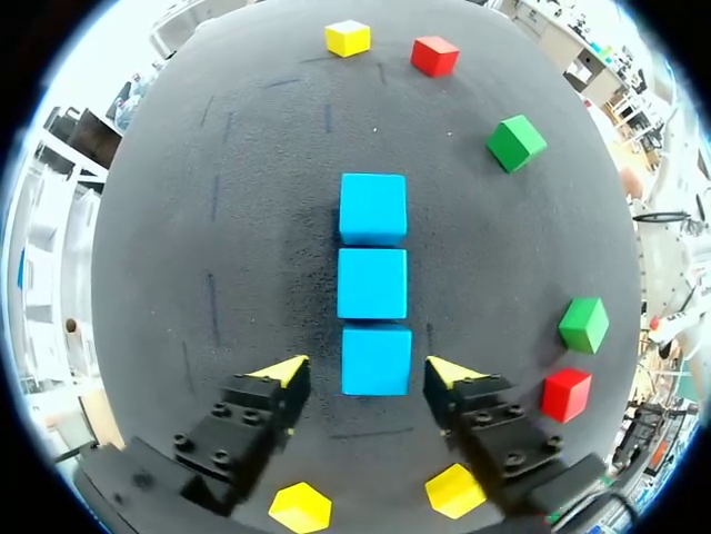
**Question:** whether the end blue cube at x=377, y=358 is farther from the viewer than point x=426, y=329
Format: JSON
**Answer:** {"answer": false}

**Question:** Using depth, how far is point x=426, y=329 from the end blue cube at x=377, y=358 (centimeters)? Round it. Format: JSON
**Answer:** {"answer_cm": 4}

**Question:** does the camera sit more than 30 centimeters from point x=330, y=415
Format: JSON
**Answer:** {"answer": false}

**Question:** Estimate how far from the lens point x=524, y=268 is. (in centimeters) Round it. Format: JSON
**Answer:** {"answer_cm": 13}

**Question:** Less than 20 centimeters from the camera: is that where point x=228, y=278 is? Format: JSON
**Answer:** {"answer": true}

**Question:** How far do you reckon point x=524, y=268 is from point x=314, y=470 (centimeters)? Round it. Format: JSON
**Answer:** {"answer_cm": 20}

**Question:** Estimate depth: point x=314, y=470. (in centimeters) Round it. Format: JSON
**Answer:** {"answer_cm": 11}

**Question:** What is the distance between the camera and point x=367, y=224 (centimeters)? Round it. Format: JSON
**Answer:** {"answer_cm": 10}

